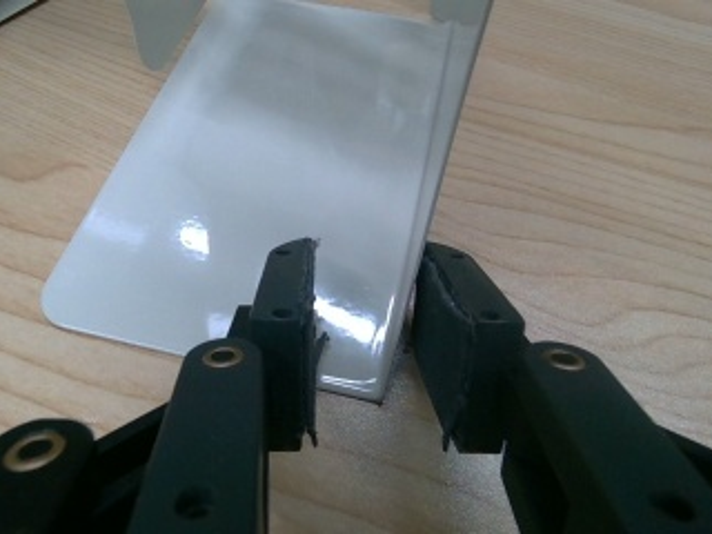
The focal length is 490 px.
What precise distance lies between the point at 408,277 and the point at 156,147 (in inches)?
3.11

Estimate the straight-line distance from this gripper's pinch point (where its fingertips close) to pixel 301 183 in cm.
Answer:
3.3

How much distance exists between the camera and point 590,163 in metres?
0.141

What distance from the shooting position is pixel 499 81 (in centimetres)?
15.8

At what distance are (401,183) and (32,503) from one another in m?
0.099

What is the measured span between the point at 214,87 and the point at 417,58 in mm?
66

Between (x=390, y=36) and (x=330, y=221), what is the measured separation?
3.40 inches

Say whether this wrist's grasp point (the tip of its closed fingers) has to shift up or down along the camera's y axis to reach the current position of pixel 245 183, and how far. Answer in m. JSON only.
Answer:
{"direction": "up", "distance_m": 0.028}

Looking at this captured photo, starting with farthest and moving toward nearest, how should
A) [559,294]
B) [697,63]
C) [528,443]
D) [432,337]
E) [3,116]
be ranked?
[697,63] > [3,116] > [559,294] > [432,337] > [528,443]

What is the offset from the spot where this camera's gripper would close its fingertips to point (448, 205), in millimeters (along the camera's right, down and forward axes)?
(22, -23, 17)

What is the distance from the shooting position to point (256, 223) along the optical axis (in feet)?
0.371

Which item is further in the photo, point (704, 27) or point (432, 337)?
point (704, 27)

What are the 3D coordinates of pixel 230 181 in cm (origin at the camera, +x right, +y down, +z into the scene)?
(-3.2, -2.2, 12.2)

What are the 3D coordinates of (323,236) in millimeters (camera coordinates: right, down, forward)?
(-8, -7, 111)

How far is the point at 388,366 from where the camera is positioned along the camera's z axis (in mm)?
95

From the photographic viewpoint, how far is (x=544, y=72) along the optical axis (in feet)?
0.526

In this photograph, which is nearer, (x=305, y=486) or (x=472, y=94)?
(x=305, y=486)

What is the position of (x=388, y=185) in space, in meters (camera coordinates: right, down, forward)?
(0.008, -0.020, 0.122)

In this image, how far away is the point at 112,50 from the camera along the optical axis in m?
0.162

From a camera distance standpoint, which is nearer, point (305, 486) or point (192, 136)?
point (305, 486)

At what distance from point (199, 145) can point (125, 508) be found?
0.328 ft

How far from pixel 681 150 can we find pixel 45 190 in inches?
7.17

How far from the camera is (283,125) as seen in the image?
0.447 ft

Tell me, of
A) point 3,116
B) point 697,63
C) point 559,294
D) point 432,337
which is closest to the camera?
point 432,337

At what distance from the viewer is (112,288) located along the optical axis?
0.115m

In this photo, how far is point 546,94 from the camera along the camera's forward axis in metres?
0.155

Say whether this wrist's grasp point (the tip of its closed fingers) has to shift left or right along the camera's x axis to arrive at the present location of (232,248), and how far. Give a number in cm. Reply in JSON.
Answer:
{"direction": "left", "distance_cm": 3.0}
